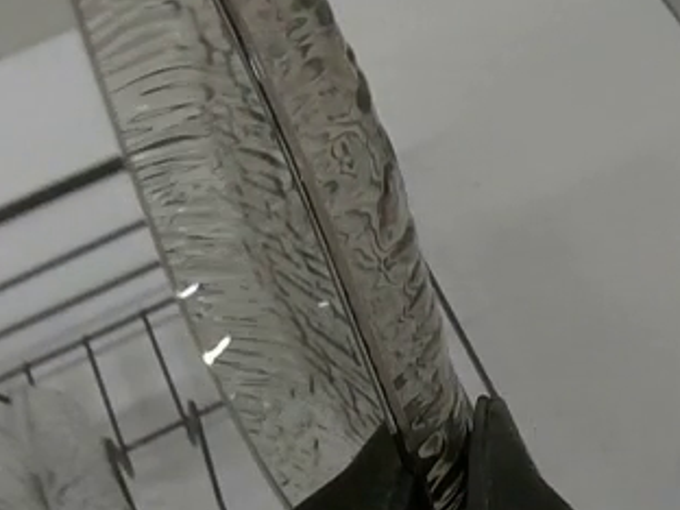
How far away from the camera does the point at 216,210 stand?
0.191 meters

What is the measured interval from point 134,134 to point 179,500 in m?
0.268

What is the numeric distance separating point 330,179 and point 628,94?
395 mm

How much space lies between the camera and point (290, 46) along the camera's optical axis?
121mm

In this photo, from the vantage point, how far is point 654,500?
380mm

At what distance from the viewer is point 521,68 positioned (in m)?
0.488

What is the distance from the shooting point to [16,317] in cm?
47.7

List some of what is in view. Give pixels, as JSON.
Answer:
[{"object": "clear plate", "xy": [236, 162]}]

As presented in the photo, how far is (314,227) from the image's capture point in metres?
0.119

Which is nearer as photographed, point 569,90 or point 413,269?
point 413,269

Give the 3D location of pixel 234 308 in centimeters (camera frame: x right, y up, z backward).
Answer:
(-2.3, -1.2, -20.1)

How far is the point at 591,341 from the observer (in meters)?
0.417

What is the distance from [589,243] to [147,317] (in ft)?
0.765

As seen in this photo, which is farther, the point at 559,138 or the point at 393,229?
the point at 559,138

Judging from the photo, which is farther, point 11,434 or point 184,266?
point 11,434

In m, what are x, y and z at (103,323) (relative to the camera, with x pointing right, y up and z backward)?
(-0.120, -0.036, -0.465)

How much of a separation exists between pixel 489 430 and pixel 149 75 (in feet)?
0.346

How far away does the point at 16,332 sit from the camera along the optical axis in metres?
0.473
